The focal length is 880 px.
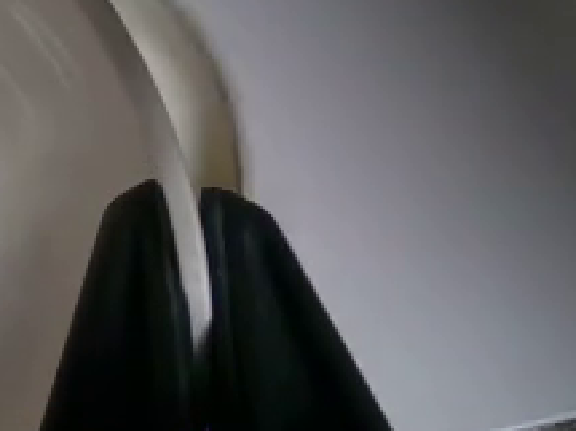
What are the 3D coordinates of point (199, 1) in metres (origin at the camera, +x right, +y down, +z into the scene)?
(-0.025, -0.059, 0.243)

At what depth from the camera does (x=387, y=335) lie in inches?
8.60

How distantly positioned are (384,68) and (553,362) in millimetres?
83

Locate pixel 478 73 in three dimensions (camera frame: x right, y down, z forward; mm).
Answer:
(46, -36, 235)

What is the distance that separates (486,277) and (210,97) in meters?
0.083

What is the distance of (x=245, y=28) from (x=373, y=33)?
0.034 meters

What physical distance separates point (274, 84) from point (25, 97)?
9.6 cm

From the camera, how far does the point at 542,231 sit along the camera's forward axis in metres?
0.224

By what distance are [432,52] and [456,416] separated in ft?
0.300

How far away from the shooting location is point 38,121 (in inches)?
5.95

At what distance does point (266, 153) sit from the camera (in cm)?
23.1

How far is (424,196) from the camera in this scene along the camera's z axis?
227 mm

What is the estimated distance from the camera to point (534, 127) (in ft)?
0.756

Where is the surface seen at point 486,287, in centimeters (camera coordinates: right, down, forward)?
(4.6, 1.7, 22.1)

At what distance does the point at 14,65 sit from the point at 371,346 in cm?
11.2

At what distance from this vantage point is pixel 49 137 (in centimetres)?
15.1

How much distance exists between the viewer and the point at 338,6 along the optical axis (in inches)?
9.51

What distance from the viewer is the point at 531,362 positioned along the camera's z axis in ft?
0.706
